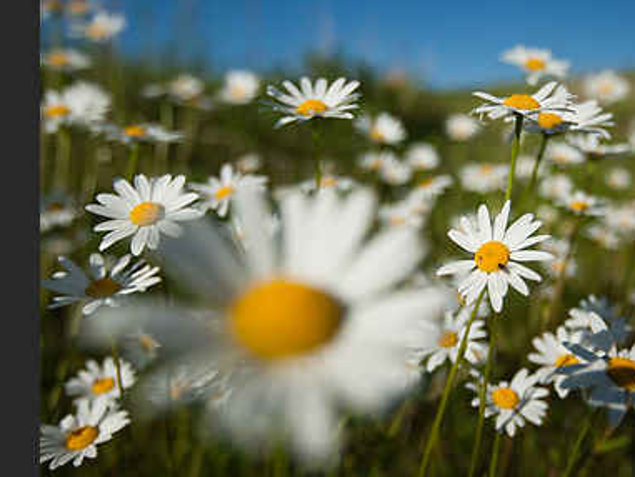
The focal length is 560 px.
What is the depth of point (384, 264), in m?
0.080
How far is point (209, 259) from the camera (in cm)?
8.0
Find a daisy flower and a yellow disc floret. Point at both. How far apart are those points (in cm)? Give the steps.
Daisy flower: pixel (295, 316), depth: about 7.6 cm
Yellow disc floret: pixel (284, 319), depth: about 7.6 cm
Difference across the image: about 0.2 cm
Depth difference = 7.6 - 7.6 = 0.0 cm
Straight-line distance = sqrt(difference across the image^2 + depth difference^2) = sqrt(0.2^2 + 0.0^2) = 0.2 cm
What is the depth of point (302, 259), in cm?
8.6
